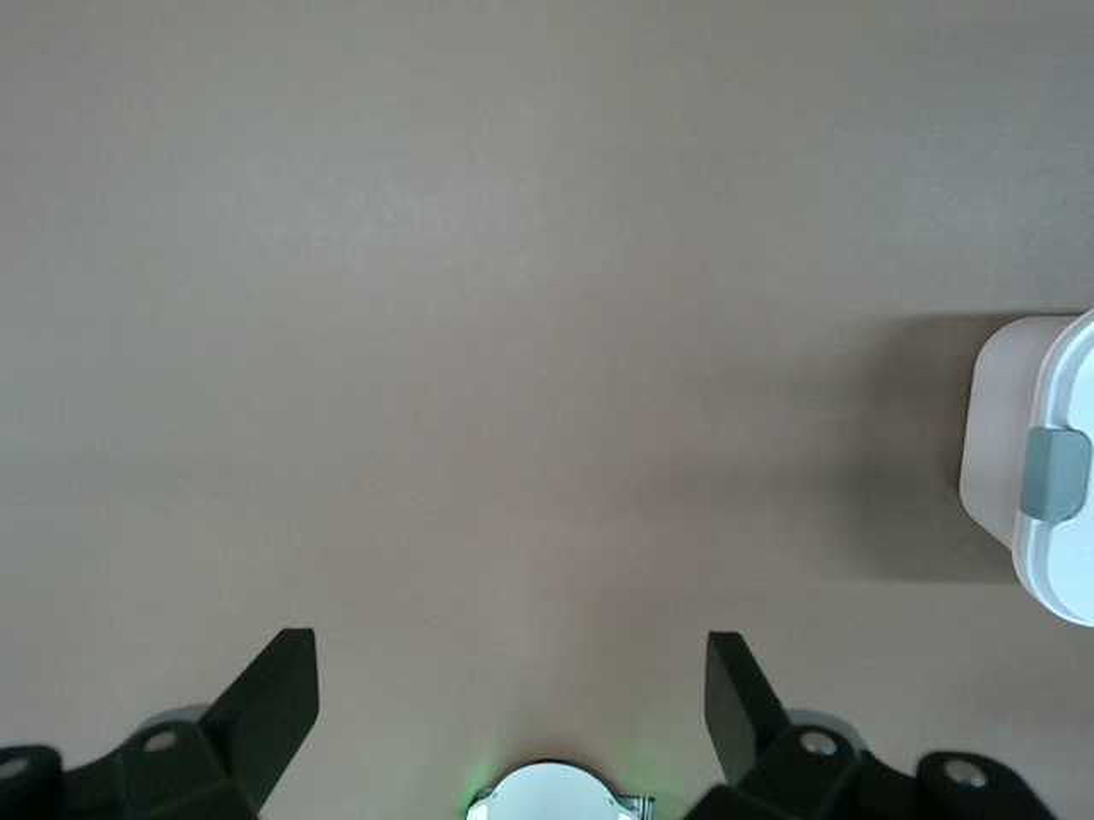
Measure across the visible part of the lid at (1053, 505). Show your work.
Real size ≈ 19.7 cm
Endpoints: (1053, 344), (1053, 610)
Size in the image = 610 - 344 = 266 px
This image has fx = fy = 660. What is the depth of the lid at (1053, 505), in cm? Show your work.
Distance = focal length * real size / size in the image = 660 * 19.7 / 266 = 48.9 cm
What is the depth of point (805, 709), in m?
0.683
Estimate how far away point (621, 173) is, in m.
0.586
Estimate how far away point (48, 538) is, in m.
0.701
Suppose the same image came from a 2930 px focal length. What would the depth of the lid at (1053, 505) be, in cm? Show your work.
Distance = focal length * real size / size in the image = 2930 * 19.7 / 266 = 217.0 cm
